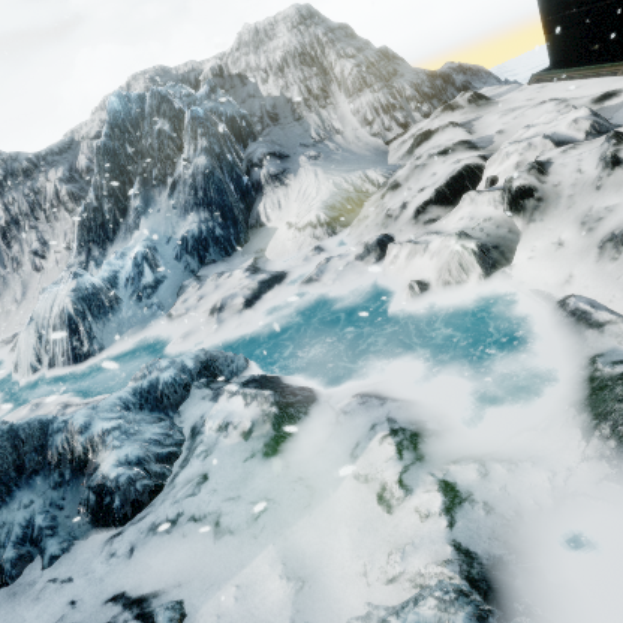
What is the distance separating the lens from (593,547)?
3.50m

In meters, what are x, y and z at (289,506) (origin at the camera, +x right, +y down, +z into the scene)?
(-0.19, 1.82, 4.72)

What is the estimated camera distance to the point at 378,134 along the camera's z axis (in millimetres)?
14204

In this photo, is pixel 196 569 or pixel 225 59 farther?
pixel 225 59

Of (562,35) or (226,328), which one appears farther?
(562,35)

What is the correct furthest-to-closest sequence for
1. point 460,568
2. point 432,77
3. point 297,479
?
point 432,77 → point 297,479 → point 460,568

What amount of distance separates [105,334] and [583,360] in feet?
31.0

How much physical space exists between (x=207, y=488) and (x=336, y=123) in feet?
40.9

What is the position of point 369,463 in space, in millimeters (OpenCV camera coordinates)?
(566, 1430, 4676)

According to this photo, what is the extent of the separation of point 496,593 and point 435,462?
1.25 m

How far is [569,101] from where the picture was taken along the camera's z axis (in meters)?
9.15

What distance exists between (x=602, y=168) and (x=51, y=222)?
17412 millimetres

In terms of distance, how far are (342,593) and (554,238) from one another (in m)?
5.04

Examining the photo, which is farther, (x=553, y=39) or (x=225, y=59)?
(x=225, y=59)

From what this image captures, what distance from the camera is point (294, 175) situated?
1368 centimetres

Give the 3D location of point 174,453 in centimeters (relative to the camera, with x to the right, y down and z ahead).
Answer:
(-162, 167, 602)

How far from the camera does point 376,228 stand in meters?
9.76

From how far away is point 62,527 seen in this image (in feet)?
18.7

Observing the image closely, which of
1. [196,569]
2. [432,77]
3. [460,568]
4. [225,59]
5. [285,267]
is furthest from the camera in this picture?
[225,59]

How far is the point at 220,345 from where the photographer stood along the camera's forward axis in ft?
29.0

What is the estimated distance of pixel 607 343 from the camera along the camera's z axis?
466 centimetres

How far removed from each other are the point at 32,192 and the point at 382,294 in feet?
51.1

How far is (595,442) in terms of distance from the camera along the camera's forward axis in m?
3.88
